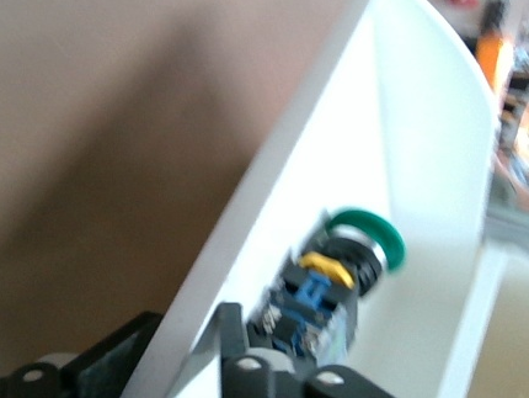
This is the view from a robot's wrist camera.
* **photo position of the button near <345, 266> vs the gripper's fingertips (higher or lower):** higher
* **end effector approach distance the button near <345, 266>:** 7.1 centimeters
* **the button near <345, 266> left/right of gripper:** right
